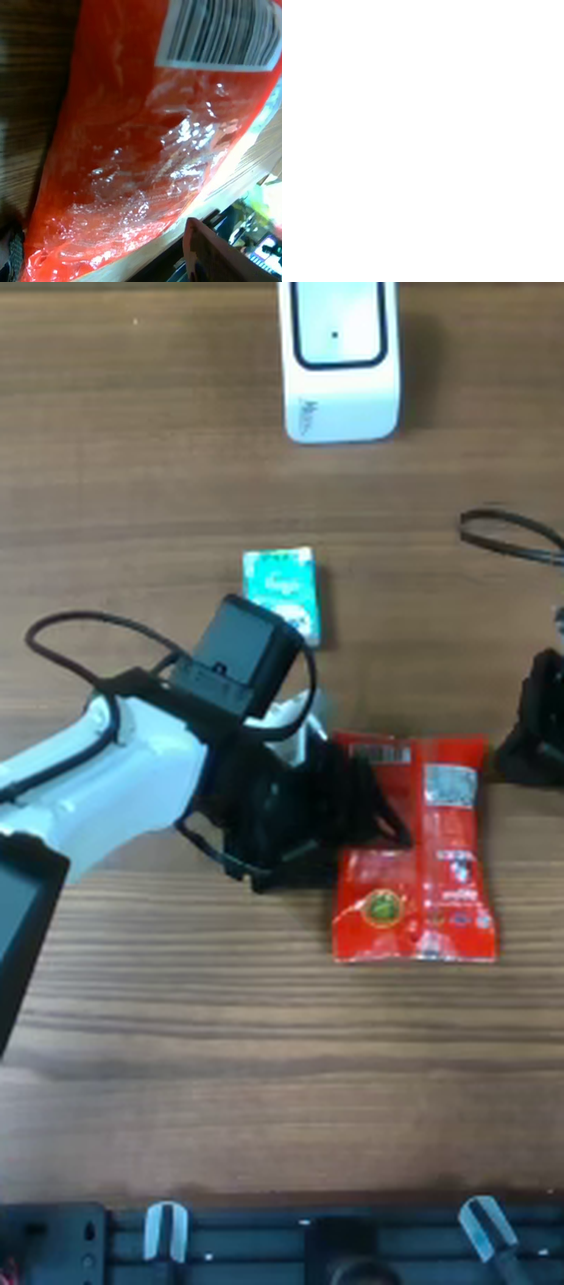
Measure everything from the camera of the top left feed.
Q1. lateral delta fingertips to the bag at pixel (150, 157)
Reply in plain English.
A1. Laterally, the bag at pixel (150, 157) lies away from the gripper tips by 1.6 centimetres right.

